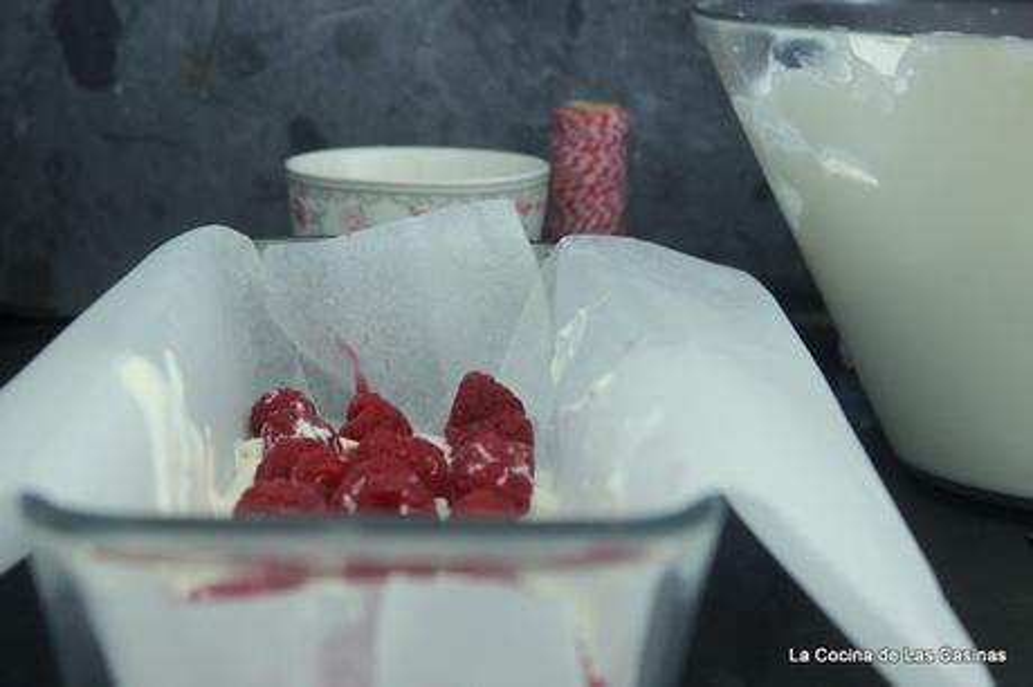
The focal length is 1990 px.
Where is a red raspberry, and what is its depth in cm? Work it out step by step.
Location: (382, 488)
Edge pixels: (337, 488), (432, 495)
Size in the image = √((432 - 337)² + (495 - 488)²) = 95 px
Physical size ≈ 2.5 cm
Depth = focal length × physical size / size in the image = 1990 × 2.5 / 95 = 52.4 cm
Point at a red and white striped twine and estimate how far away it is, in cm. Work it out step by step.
Location: (587, 169)
Edge pixels: (582, 232), (593, 104)
Size in the image = √((593 - 582)² + (232 - 104)²) = 128 px
Physical size ≈ 5.2 cm
Depth = focal length × physical size / size in the image = 1990 × 5.2 / 128 = 80.8 cm
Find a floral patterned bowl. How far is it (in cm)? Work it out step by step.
Location: (407, 185)
Edge pixels: (288, 189), (546, 178)
Size in the image = √((546 - 288)² + (189 - 178)²) = 258 px
Physical size ≈ 9.7 cm
Depth = focal length × physical size / size in the image = 1990 × 9.7 / 258 = 74.8 cm
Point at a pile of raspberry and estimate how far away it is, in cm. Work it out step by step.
Location: (391, 456)
Edge pixels: (259, 463), (533, 454)
Size in the image = √((533 - 259)² + (463 - 454)²) = 274 px
Physical size ≈ 7.7 cm
Depth = focal length × physical size / size in the image = 1990 × 7.7 / 274 = 55.9 cm
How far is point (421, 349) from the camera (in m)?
0.640
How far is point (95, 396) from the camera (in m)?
0.501
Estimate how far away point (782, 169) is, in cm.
64.8
